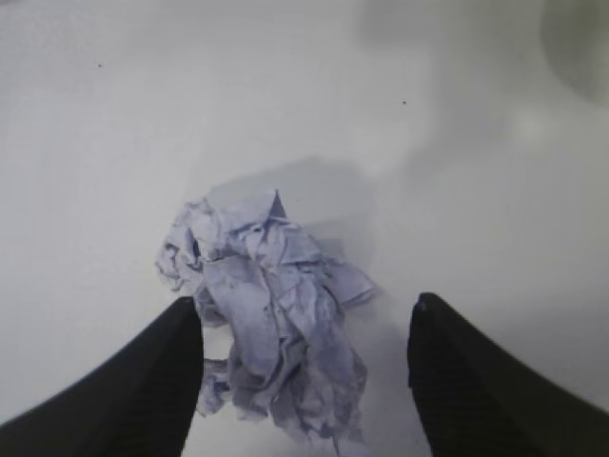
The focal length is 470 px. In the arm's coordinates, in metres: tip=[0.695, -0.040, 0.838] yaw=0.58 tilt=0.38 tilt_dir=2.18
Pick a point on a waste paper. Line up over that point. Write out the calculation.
Waste paper: pixel (268, 319)
Going straight down, the gripper lands at: (301, 308)
Gap right in the picture ≈ -0.008 m
Gap up in the picture ≈ -0.002 m
Picture right, in the arm's axes = (cos(yaw), sin(yaw)) = (cos(0.58), sin(0.58)) = (0.836, 0.548)
Picture up, in the arm's axes = (-sin(yaw), cos(yaw)) = (-0.548, 0.836)
Move = gap right × picture right + gap up × picture up = -0.008 × (0.836, 0.548) + (-0.002) × (-0.548, 0.836) = (-0.006, -0.006) m
New position = tip + move = (0.695, -0.040) + (-0.006, -0.006) = (0.689, -0.046) m
Distance to move = √((-0.006)² + (-0.006)²) = 0.008 m
Already lined up (within 0.02 m)? 0.008 < 0.02, so yes
